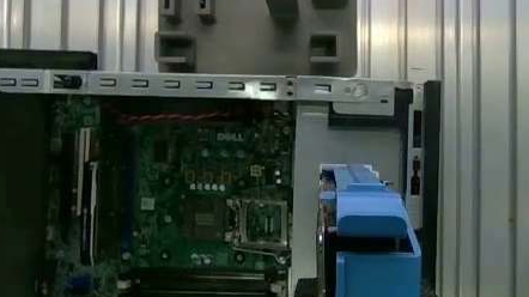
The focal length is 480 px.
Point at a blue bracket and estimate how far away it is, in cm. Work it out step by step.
Position in the image: (377, 283)
Edge pixels: (336, 267), (421, 260)
Span in pixels = sqrt((421 - 336)^2 + (267 - 260)^2) = 85 px
Physical span: about 2.1 cm
Depth = focal length * physical span / span in pixels = 480 * 2.1 / 85 = 11.9 cm
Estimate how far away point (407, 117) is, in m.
0.339
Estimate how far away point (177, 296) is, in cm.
46.5
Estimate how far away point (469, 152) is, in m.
0.511
